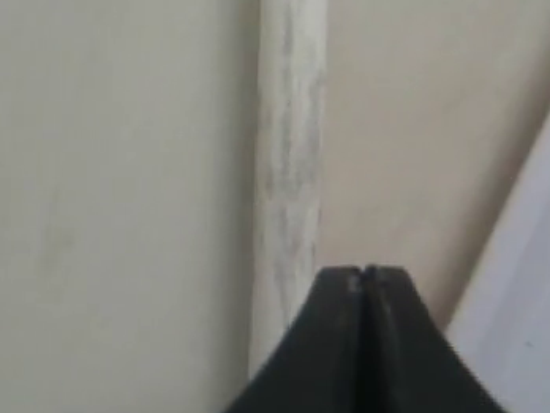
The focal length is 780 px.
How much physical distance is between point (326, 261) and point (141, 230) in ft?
0.131

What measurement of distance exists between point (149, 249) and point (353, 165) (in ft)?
0.154

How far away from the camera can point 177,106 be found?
0.544ft

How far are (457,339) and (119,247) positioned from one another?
0.241 feet

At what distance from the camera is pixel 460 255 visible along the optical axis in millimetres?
165

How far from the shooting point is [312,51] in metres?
0.161

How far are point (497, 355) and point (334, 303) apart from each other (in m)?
0.077

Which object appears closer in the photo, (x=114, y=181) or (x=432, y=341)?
(x=432, y=341)

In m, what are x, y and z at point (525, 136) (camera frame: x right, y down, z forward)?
(0.053, -0.014, 0.159)

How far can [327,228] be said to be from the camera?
0.550 feet

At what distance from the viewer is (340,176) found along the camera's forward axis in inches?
6.52

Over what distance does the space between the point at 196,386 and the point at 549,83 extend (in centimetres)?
10.0

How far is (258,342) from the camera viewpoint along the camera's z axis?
173 millimetres

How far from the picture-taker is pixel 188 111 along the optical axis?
16.6 cm

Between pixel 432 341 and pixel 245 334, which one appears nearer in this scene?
pixel 432 341

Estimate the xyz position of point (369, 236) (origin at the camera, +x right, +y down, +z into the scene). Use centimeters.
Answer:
(2.0, 0.7, 16.7)

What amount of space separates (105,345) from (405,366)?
0.337ft

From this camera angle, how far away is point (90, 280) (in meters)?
0.175

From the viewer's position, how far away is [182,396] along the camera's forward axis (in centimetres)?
17.7

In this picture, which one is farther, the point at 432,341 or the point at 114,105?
the point at 114,105

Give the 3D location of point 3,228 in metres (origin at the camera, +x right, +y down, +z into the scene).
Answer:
(-0.057, 0.004, 0.174)
